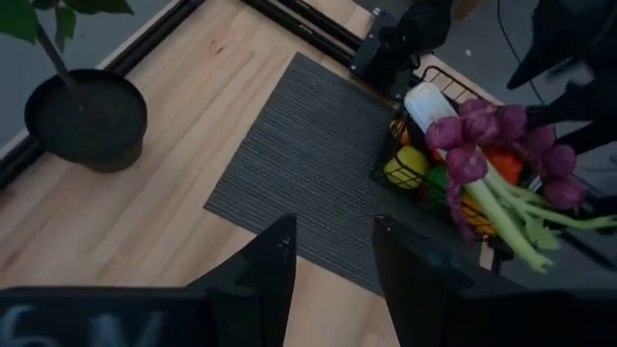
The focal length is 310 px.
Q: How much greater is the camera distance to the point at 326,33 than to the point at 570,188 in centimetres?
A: Depth difference is 23.7 centimeters.
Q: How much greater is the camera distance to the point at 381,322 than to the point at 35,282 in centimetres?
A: Depth difference is 11.9 centimeters.
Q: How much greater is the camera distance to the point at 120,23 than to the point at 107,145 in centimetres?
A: Depth difference is 13.3 centimeters.
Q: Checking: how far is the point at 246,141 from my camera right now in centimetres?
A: Around 51.8 centimeters.
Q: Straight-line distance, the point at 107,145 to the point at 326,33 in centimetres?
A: I get 48.8 centimeters.
